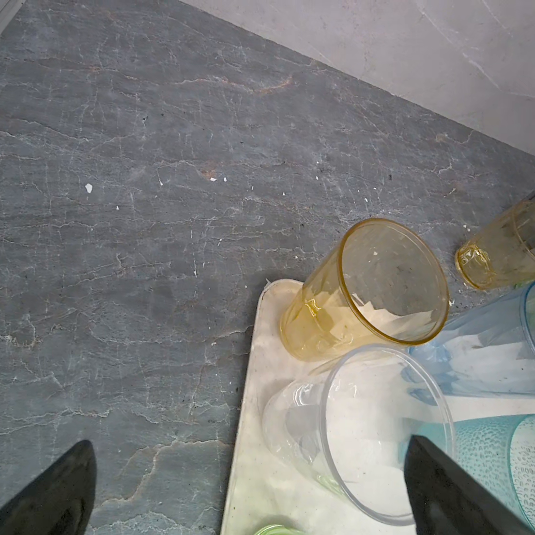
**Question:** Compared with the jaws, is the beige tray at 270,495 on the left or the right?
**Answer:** right

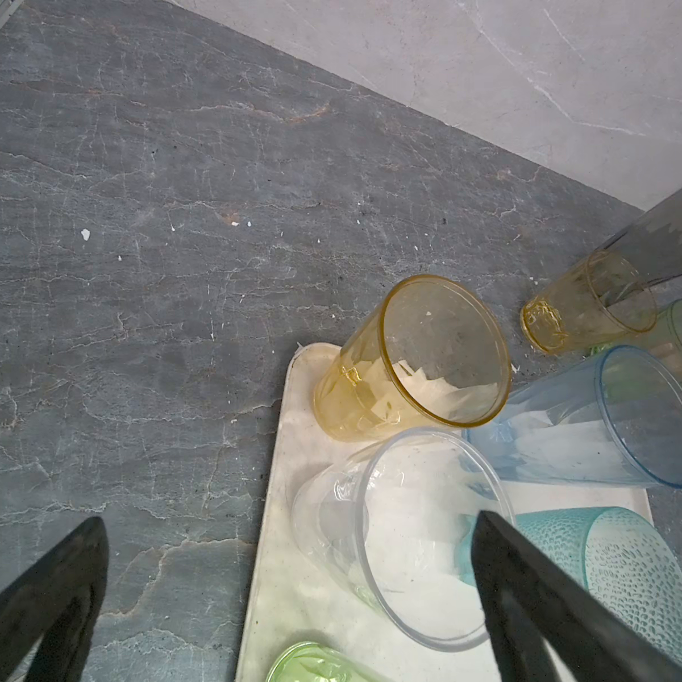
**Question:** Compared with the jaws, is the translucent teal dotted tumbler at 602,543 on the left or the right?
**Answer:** right

